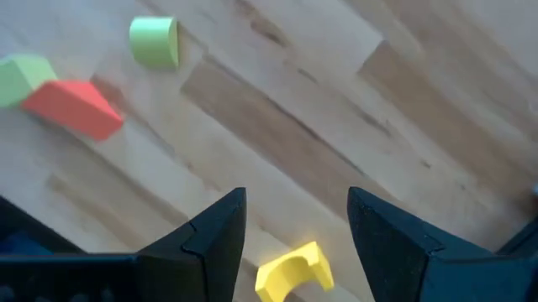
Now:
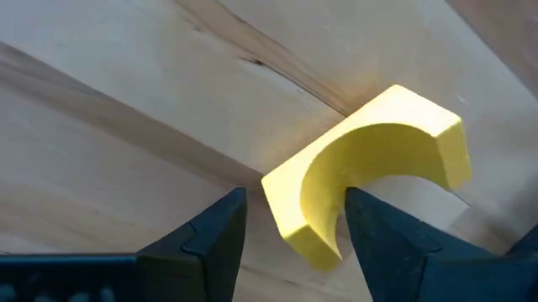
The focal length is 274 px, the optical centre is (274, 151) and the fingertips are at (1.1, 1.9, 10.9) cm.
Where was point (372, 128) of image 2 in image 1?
[299, 258]
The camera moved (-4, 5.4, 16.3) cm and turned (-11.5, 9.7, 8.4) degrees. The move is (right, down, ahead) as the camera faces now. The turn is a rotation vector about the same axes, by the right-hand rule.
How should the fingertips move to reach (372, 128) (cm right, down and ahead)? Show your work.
Match in image 1: (299, 258)
Lens distortion: small
With the camera's turn undone = (299, 258) rotated by (11.5, -9.7, -8.4) degrees = (263, 197)
Shift in x = 263 - 372 = -109 px
Pixels from centre = 263 - 274 = -11 px
Depth = (focal length · move right - pixels from centre · move ahead) / shift = (274 · (-4) - (-11) · 16.3) / (-109) = (-1096 - (-179.3)) / (-109) = -916.7 / (-109) = 8.4 cm
Right of the camera = (x - centre x) · depth / focal length = (372 - 274) · 8.4 / 274 = 3.0 cm
Down from the camera = (y - centre y) · depth / focal length = (128 - 151) · 8.4 / 274 = -0.7 cm
From the fingertips = (right, down, depth) - fingertips = (3.0, -0.7, 8.4) - (1.1, 1.9, 10.9) = (1.9, -2.6, -2.5) cm
Between the fingers? no
